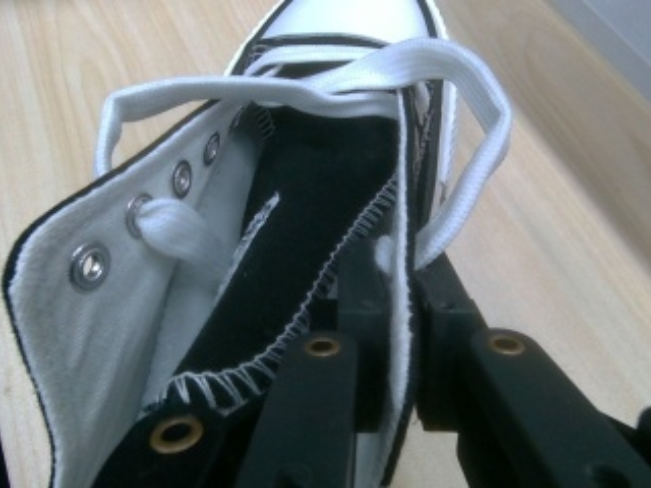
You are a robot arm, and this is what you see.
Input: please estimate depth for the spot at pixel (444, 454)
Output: That's 0.140 m.
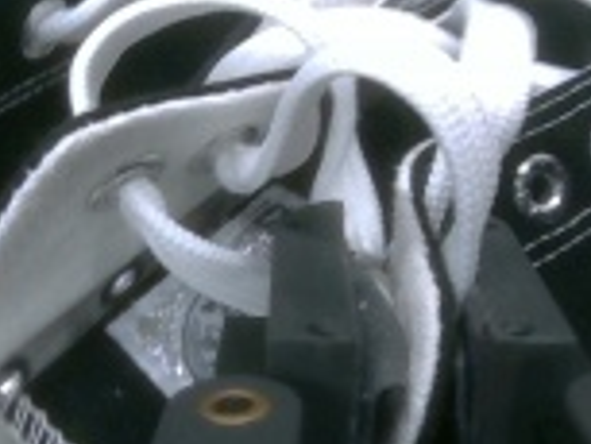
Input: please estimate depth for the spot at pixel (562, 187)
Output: That's 0.115 m.
